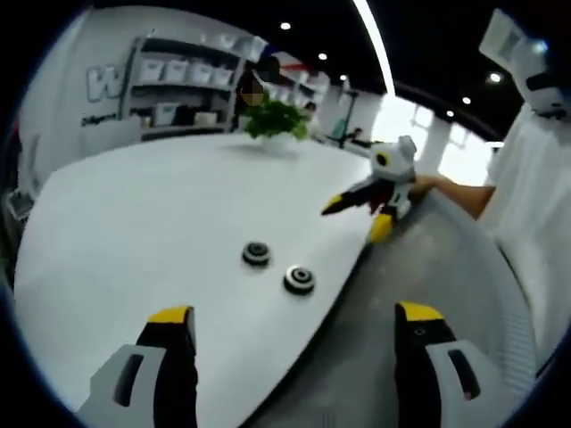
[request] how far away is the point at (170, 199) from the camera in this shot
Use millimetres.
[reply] 378 mm
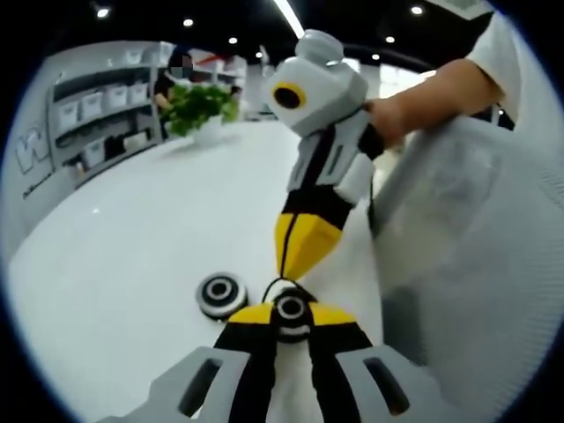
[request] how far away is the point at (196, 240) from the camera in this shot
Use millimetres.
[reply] 216 mm
